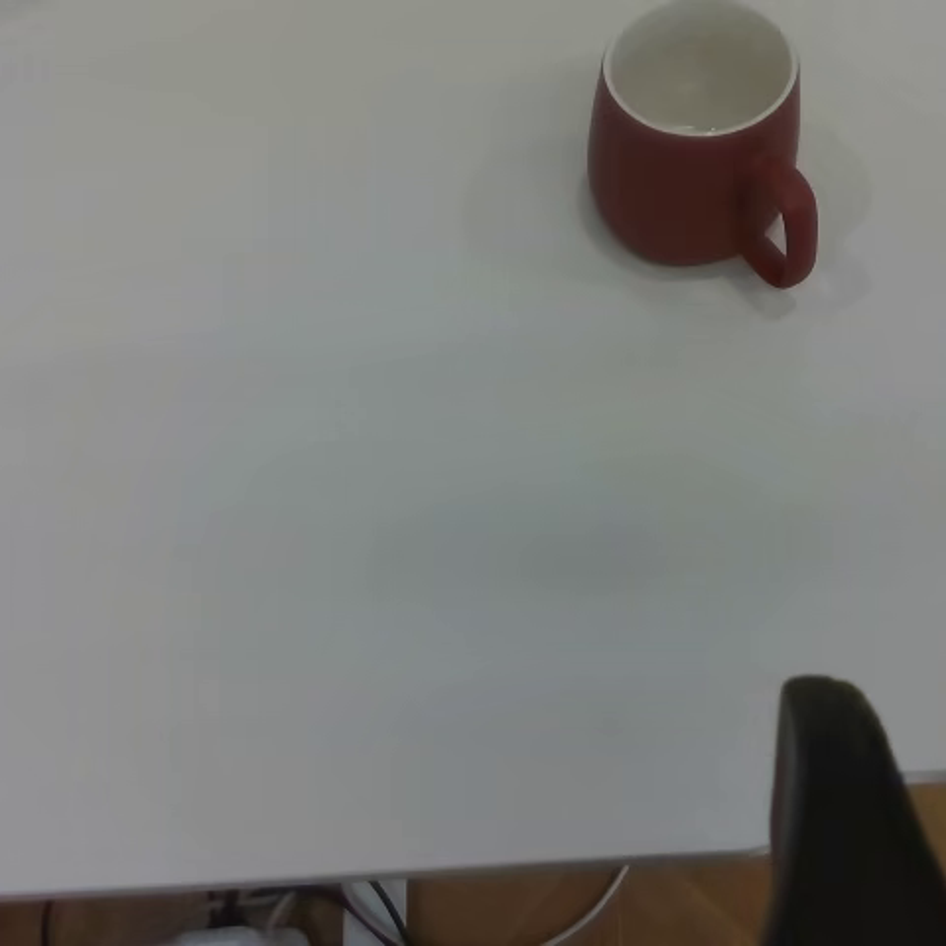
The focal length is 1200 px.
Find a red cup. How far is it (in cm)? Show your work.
Pixel: (692, 172)
Edge pixels: (590, 143), (797, 143)
Span in pixels = 797 − 590 = 207 px
Real span ≈ 8.8 cm
Depth = focal length × real span / span in pixels = 1200 × 8.8 / 207 = 51.0 cm
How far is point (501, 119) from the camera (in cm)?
58.2
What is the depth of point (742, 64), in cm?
51.3
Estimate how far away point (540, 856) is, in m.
0.44
